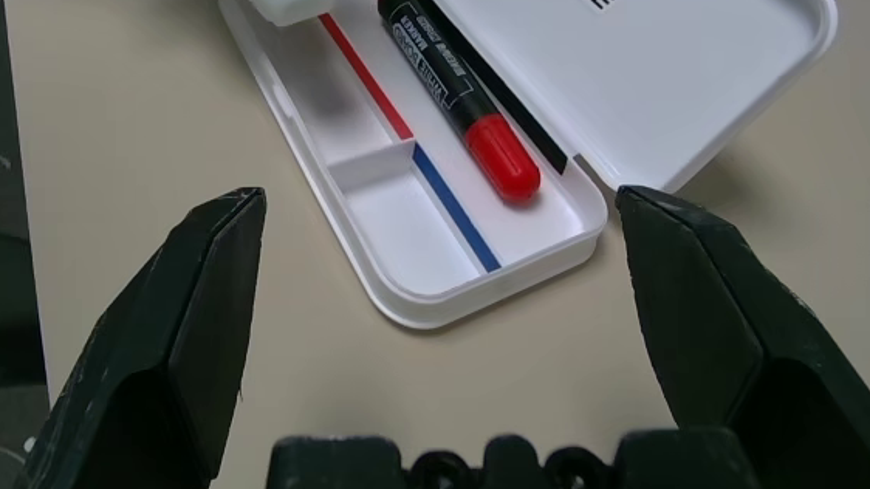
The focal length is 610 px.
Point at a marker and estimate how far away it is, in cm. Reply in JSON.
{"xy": [454, 88], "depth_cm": 23.6}
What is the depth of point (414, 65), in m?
0.25
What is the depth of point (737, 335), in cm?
8.0
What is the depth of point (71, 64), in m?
0.25
